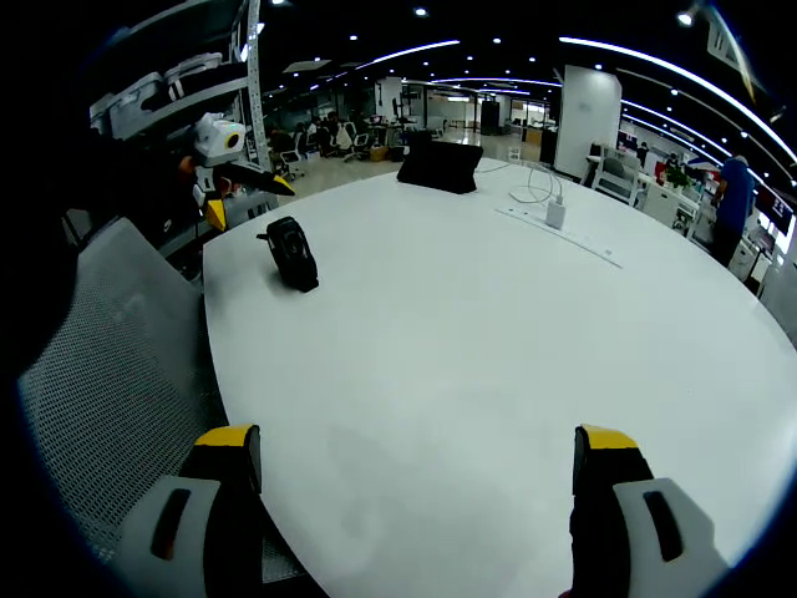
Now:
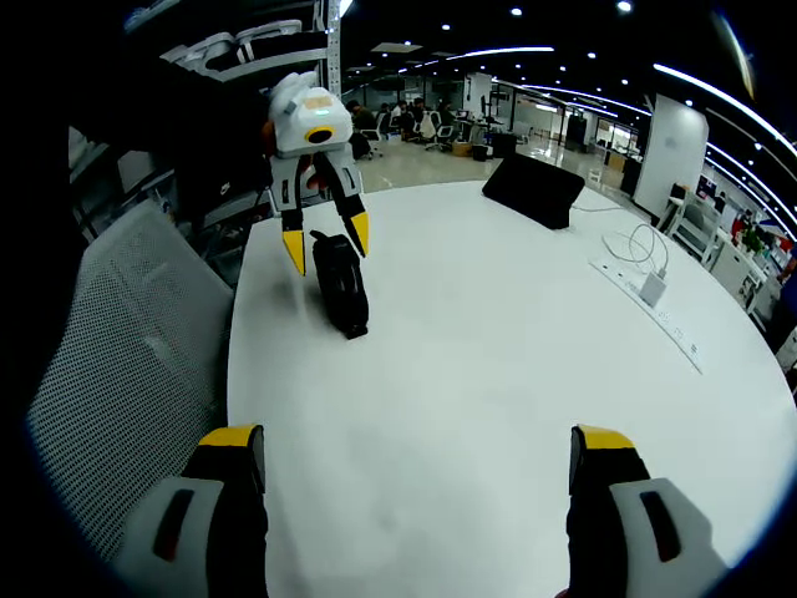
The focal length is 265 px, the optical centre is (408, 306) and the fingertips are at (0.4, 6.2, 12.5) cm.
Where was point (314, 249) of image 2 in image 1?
[269, 231]
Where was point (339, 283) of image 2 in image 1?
[291, 247]
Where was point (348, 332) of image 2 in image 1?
[301, 287]
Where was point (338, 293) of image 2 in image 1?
[292, 257]
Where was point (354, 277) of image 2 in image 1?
[302, 243]
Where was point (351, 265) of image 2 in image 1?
[299, 234]
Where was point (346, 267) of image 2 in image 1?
[295, 235]
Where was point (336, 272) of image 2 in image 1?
[288, 239]
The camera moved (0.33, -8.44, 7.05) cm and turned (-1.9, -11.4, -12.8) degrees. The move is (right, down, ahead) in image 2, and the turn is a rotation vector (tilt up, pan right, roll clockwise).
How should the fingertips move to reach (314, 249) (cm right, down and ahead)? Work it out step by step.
In image 1: (269, 231)
Lens distortion: too large to triangulate
Estimated depth ≈ 26.5 cm
Right of the camera ≈ -10.0 cm
Down from the camera ≈ -6.0 cm
From the fingertips = (right, down, depth) - fingertips = (-10.0, -6.0, 26.5) - (0.4, 6.2, 12.5) = (-10.4, -12.2, 14.0) cm
Is that point where the fingertips would close? no
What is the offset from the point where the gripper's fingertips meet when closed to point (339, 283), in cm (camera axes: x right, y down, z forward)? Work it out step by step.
In image 1: (291, 247)
Lens distortion: too large to triangulate
Estimated depth ≈ 25.7 cm
Right of the camera ≈ -6.9 cm
Down from the camera ≈ -2.3 cm
From the fingertips = (right, down, depth) - fingertips = (-6.9, -2.3, 25.7) - (0.4, 6.2, 12.5) = (-7.3, -8.5, 13.2) cm
Is that point where the fingertips would close? no
